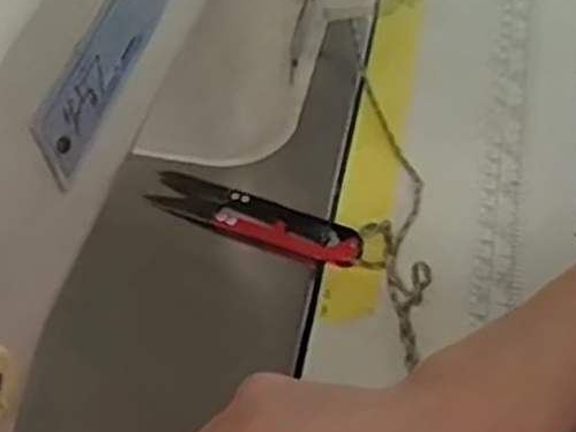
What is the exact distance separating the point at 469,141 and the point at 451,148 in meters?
0.010

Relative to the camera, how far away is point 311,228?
426 millimetres

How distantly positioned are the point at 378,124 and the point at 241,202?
89 mm

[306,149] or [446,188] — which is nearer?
[446,188]

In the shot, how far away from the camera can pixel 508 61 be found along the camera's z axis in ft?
1.664

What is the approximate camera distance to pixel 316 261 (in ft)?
1.376

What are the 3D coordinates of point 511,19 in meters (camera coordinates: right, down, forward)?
(0.129, -0.113, 0.531)

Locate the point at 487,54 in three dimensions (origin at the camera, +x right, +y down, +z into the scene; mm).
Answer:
(109, -88, 506)

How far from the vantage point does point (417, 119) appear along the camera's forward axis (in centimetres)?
46.6

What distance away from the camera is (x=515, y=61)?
0.510 m

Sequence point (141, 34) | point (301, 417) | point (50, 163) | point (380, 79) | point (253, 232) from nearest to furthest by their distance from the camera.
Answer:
1. point (50, 163)
2. point (141, 34)
3. point (301, 417)
4. point (253, 232)
5. point (380, 79)

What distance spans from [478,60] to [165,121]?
0.183 metres

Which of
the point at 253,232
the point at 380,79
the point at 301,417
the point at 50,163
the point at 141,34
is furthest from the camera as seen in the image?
the point at 380,79

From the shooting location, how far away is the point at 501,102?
48.5cm

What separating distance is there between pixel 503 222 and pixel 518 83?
10.2 cm

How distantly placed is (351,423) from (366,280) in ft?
0.414

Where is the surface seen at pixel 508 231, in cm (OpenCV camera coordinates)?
(10.2, 0.7, 42.5)

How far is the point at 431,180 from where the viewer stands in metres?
0.448

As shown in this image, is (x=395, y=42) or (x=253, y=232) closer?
(x=253, y=232)

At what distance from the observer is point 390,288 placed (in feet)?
1.327

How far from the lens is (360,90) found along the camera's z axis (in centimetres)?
48.8

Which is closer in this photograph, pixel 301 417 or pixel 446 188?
pixel 301 417

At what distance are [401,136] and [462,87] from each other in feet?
0.176
